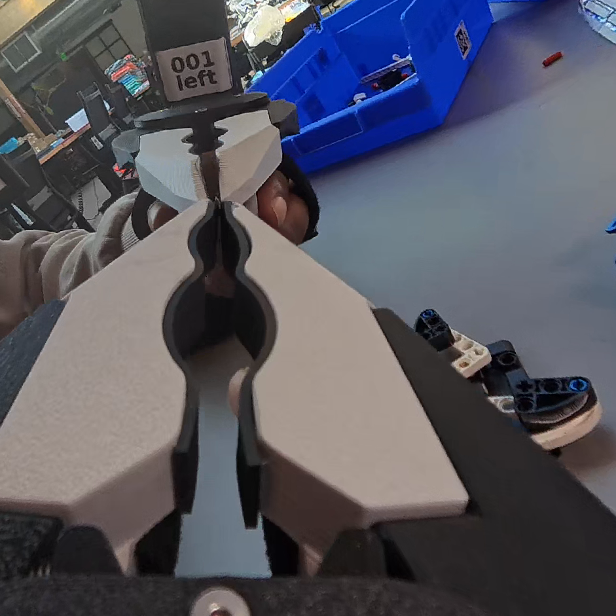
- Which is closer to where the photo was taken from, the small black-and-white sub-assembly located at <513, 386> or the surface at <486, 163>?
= small black-and-white sub-assembly located at <513, 386>
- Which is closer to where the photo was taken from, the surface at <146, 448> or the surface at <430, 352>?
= surface at <146, 448>
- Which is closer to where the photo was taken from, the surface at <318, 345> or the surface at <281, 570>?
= surface at <318, 345>
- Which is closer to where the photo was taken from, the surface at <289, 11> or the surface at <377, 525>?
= surface at <377, 525>
